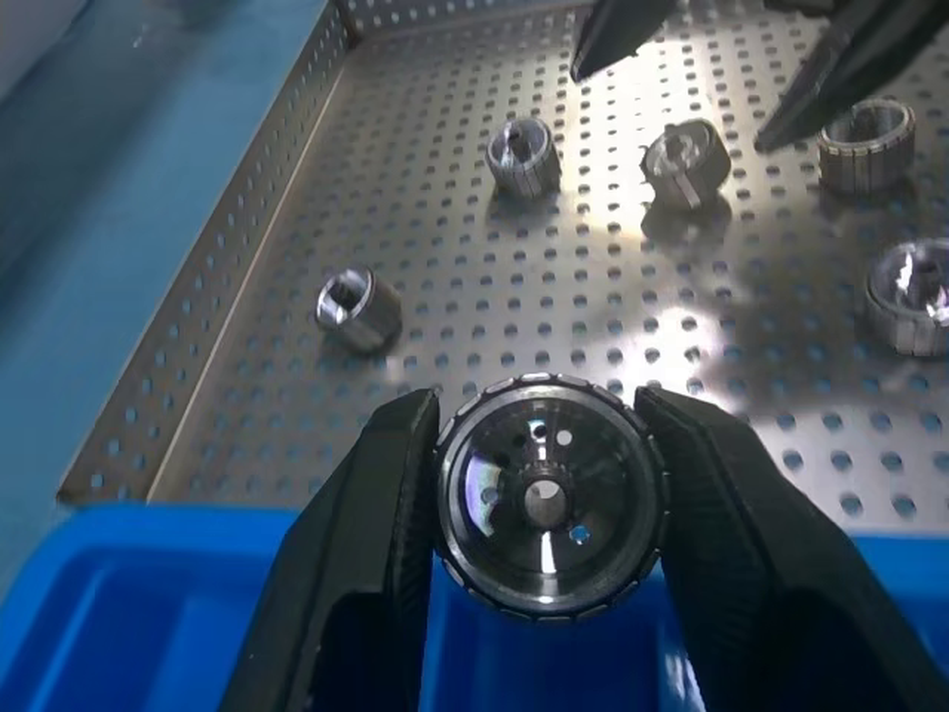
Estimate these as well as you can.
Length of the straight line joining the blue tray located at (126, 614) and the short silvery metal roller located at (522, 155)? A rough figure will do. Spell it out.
Twenty-five centimetres.

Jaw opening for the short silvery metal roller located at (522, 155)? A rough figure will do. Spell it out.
Three centimetres.

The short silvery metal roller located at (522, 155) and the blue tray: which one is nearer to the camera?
The blue tray.

